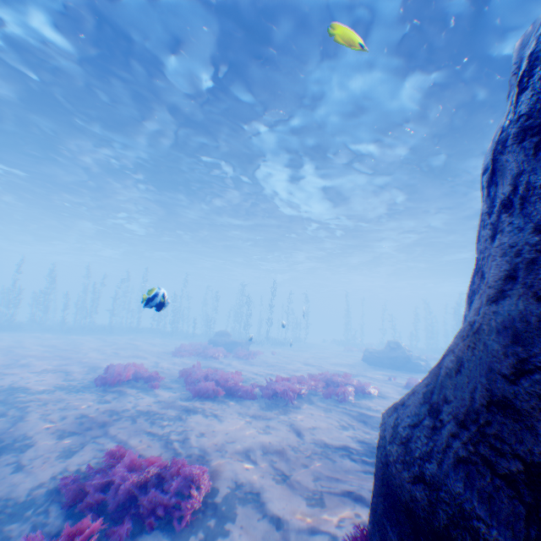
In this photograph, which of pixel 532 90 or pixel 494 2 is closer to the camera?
pixel 532 90

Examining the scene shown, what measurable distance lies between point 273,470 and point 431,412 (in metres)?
4.30

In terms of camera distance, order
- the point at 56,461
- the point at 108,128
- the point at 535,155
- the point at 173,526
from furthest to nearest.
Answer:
the point at 108,128, the point at 56,461, the point at 173,526, the point at 535,155

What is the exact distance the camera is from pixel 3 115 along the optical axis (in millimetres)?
14586

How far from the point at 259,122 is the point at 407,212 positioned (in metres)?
15.3

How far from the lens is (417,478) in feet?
7.45

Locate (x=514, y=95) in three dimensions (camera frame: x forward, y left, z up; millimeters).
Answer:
(2910, -2624, 1878)

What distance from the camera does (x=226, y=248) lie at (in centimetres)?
3944

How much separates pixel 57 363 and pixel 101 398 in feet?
22.5

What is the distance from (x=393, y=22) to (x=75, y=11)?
10.6m

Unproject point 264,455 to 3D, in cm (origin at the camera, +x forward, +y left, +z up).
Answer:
(614, 14, -420)

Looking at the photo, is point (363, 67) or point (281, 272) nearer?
point (363, 67)

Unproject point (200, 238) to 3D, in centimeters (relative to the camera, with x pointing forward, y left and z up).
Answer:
(3559, 918, 417)

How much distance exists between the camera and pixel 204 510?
445 cm

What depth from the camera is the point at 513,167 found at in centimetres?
269

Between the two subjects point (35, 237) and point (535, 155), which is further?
point (35, 237)

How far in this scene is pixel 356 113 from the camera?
12.6 m

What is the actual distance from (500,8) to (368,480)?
43.4 feet

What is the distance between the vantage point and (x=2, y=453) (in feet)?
19.0

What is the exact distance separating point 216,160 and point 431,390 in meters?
17.4

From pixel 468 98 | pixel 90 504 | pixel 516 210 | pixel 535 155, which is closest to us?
pixel 535 155

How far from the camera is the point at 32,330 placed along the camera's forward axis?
1085 inches

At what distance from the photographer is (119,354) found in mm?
17734
